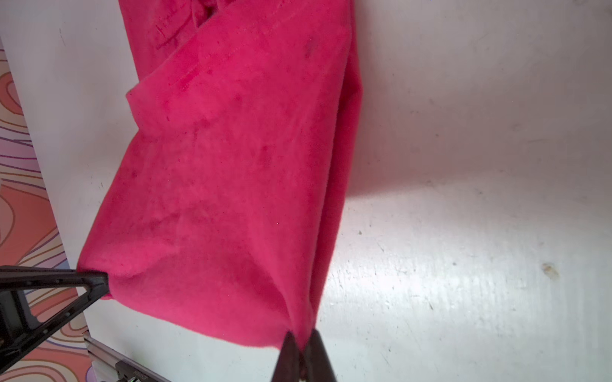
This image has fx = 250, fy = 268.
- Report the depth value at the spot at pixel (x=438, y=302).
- 149 mm
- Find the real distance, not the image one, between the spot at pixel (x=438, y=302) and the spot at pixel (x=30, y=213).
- 809 mm
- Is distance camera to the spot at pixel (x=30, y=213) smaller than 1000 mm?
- yes
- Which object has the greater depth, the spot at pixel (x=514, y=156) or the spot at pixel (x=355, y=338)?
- the spot at pixel (x=355, y=338)
